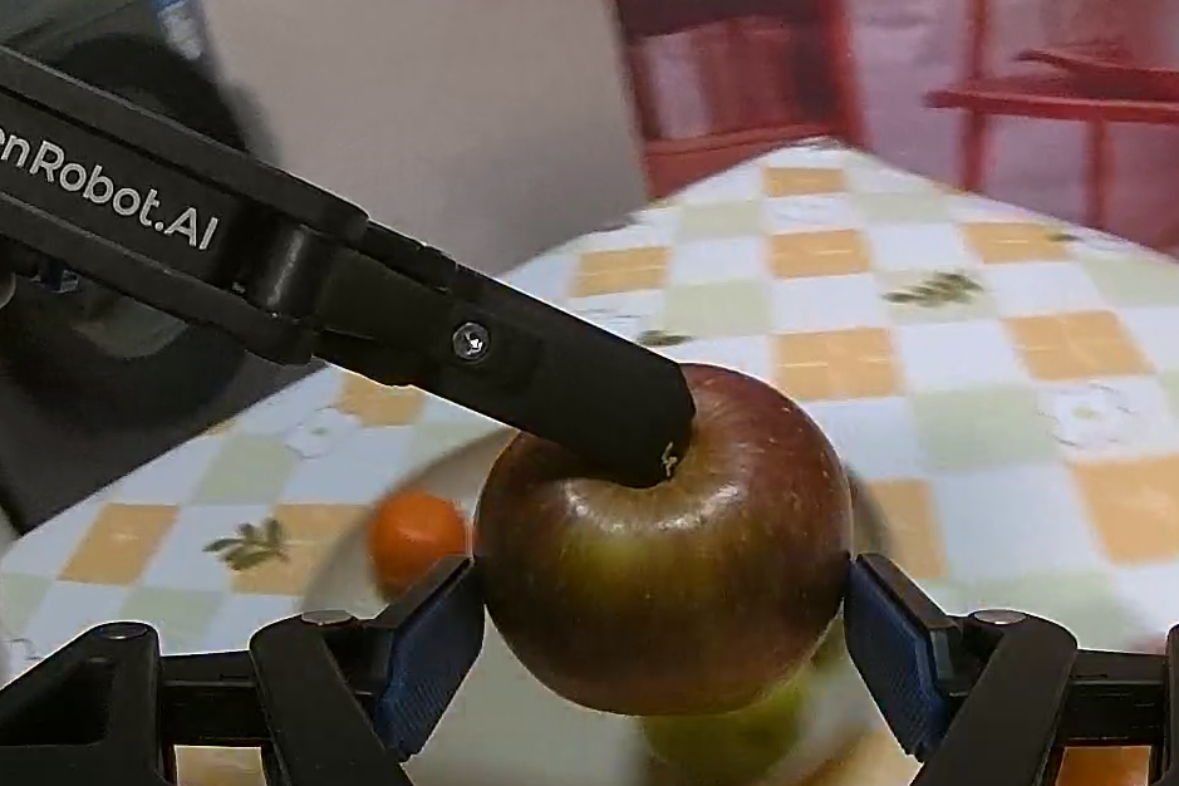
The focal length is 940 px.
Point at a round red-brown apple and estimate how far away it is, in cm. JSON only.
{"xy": [689, 593], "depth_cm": 12.0}
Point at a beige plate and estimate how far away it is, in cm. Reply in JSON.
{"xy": [521, 757], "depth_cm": 25.7}
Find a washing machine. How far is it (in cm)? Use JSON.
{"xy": [89, 383], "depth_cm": 90.9}
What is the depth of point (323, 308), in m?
0.10
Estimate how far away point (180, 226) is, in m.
0.09
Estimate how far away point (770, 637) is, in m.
0.12
